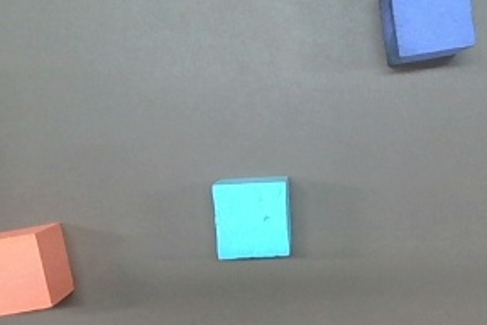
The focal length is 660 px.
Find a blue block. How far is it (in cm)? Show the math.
Location: (426, 16)
Edges: (383, 22), (471, 8)
Apparent span = sqrt((471 - 383)^2 + (22 - 8)^2) = 89 px
Physical span: about 6.7 cm
Depth = focal length * physical span / apparent span = 660 * 6.7 / 89 = 49.7 cm
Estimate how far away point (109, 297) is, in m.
0.591
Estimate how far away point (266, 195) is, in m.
0.512
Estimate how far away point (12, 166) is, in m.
0.570
